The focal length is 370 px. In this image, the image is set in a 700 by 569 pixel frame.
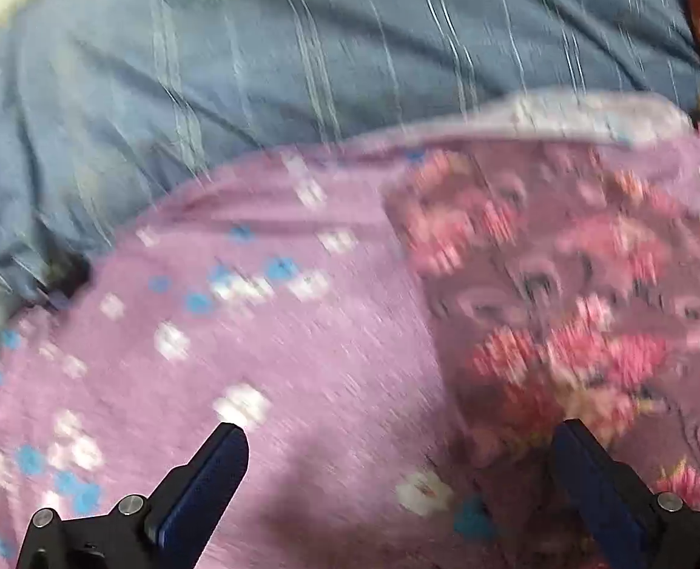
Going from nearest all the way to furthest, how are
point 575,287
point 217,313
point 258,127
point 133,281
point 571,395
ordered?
point 571,395 → point 575,287 → point 217,313 → point 133,281 → point 258,127

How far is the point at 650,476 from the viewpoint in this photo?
90 millimetres

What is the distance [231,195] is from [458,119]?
0.821ft

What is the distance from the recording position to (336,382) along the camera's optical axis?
19.1 centimetres

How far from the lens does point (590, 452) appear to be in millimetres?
76

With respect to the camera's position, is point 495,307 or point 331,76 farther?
point 331,76

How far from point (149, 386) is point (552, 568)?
0.241 meters

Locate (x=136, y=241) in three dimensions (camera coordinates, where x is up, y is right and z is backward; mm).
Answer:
(51, -235, -364)

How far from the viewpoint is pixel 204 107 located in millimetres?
353

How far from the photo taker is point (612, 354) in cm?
12.7

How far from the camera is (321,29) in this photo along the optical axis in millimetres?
339

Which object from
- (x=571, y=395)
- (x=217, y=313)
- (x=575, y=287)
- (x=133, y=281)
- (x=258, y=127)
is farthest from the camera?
(x=258, y=127)

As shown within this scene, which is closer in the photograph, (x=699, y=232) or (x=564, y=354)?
(x=564, y=354)

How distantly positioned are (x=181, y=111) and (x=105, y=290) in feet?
0.658

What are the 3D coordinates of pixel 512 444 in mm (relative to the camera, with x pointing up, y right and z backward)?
(-59, 59, -121)

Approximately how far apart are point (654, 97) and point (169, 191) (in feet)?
2.047

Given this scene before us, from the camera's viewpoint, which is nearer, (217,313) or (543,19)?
(217,313)

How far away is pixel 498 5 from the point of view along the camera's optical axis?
330 millimetres

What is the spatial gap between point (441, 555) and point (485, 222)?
0.539 feet

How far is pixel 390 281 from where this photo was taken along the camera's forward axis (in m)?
0.238

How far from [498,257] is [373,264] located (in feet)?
0.319

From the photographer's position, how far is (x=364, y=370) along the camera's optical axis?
19.4 centimetres

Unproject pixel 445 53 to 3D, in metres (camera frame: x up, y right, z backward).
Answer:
(0.260, 0.096, -0.354)
